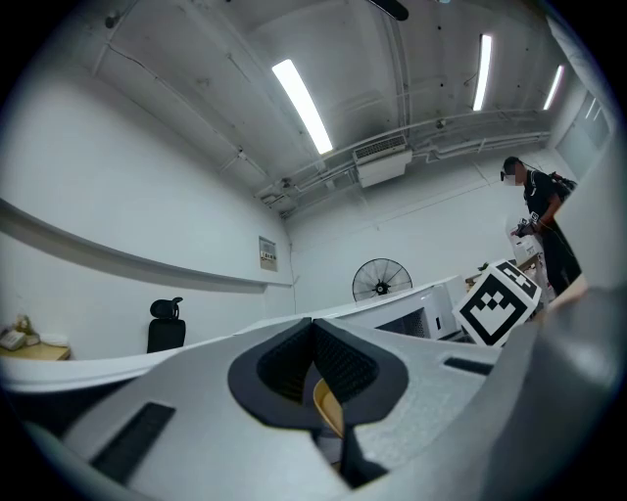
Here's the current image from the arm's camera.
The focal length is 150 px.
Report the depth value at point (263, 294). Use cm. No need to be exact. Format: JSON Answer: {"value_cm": 233}
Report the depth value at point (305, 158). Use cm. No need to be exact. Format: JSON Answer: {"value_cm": 244}
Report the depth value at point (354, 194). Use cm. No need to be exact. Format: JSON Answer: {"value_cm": 302}
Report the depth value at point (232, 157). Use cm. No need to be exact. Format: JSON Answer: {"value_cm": 180}
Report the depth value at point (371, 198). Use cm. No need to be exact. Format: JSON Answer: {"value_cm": 284}
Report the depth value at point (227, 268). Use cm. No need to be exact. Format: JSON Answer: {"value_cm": 168}
